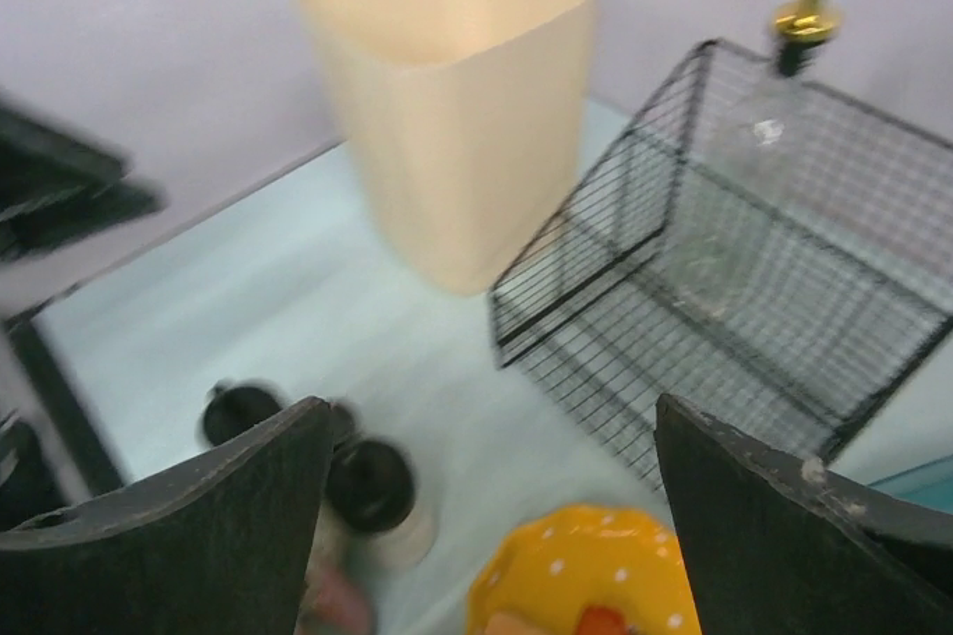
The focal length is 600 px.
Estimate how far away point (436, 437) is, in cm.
53.0
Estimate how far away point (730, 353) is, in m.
0.556
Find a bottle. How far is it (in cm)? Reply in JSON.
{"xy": [743, 189], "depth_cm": 41.5}
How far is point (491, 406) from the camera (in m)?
0.544
